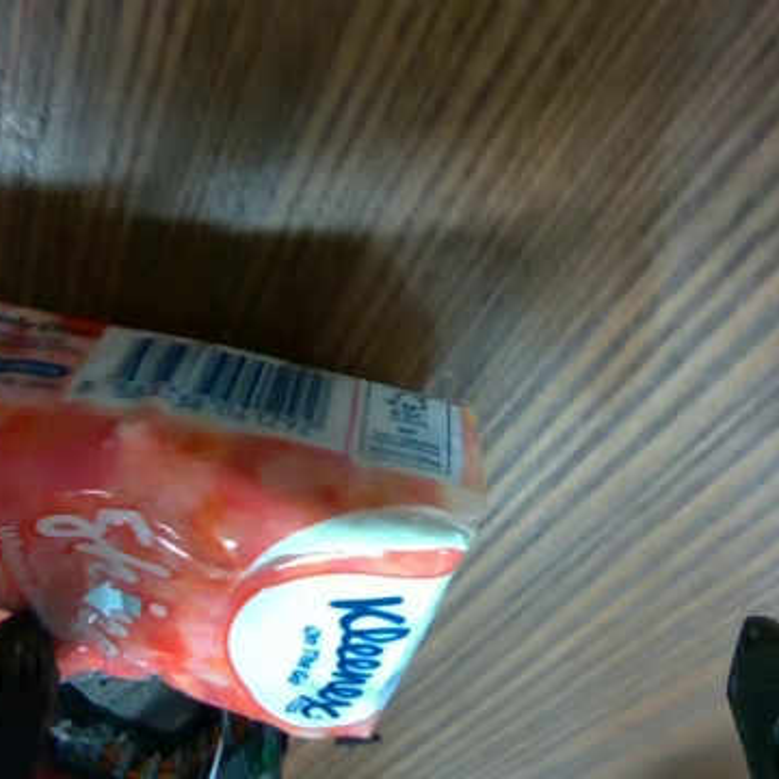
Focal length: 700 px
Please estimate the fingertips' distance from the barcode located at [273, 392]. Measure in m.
~0.038 m.
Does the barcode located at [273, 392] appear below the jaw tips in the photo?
No.
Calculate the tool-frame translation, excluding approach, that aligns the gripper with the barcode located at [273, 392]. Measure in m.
0.015 m to the left and 0.035 m up.
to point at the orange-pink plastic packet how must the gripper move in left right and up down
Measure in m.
0.024 m to the left and 0.029 m up.
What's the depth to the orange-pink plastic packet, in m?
~0.077 m.
